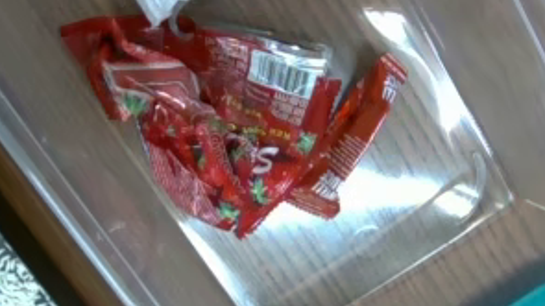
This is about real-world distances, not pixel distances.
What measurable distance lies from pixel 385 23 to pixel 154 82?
12.0 cm

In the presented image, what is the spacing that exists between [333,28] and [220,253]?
0.129 metres

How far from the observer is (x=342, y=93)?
0.310 m

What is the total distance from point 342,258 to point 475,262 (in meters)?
0.074

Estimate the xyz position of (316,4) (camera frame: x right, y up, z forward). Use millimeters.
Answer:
(21, 72, 305)

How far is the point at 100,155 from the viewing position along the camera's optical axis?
0.308 meters

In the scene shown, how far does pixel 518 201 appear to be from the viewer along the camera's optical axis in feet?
1.076

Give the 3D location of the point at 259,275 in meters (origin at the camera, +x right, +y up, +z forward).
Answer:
(-0.007, -0.067, 0.323)

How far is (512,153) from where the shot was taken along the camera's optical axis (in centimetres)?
32.3

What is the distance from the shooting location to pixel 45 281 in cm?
30.3

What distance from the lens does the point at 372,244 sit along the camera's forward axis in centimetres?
32.5

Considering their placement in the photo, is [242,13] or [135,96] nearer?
[135,96]

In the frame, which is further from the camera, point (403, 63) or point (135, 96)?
point (403, 63)

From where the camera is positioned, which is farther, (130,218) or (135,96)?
(130,218)

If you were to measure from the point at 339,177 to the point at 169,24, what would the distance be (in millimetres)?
107

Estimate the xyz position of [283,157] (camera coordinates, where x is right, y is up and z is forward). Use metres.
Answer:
(0.005, -0.003, 0.287)

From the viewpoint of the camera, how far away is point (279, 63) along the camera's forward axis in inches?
11.50

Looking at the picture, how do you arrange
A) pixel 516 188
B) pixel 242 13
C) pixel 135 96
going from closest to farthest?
pixel 135 96 → pixel 242 13 → pixel 516 188

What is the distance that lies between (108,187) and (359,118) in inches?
5.22

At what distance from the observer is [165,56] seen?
26.7cm

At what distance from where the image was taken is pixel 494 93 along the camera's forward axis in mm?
317

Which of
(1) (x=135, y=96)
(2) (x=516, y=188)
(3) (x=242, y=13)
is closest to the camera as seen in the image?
(1) (x=135, y=96)

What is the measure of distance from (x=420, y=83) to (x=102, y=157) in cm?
16.7
